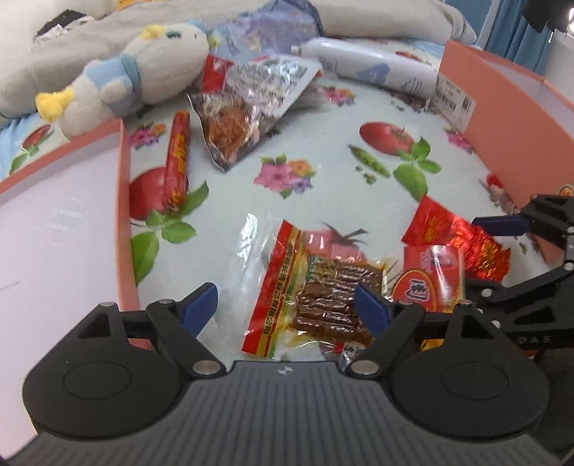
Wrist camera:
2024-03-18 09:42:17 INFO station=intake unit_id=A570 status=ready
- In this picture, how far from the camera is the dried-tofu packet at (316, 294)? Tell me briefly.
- About 17.3 centimeters.
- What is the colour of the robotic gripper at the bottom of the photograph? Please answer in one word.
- Black
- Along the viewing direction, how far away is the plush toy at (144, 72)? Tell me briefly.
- Looks like 25.3 centimeters.
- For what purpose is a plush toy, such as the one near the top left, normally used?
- Play or comfort
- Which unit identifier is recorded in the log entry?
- The recorded unit identifier is A570.
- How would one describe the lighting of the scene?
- Bright and fairly even
